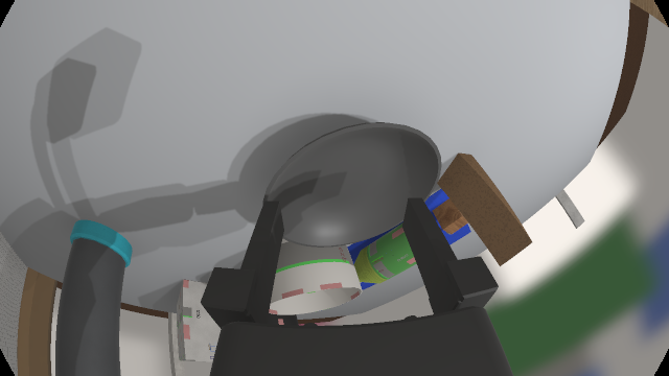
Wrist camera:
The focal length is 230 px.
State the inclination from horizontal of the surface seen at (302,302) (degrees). 89 deg
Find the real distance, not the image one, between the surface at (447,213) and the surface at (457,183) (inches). 2.9 inches
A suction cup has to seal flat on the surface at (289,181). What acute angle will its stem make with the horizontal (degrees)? 52 deg
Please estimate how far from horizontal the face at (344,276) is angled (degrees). 89 deg
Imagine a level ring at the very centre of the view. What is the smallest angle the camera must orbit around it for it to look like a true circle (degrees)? 52 deg
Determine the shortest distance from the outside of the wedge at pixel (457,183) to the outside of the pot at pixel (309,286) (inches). 5.2 inches
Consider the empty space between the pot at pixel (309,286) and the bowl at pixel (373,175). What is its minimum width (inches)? 0.5 inches
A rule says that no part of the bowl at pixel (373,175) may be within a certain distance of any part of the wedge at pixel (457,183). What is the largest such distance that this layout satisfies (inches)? 2.0 inches
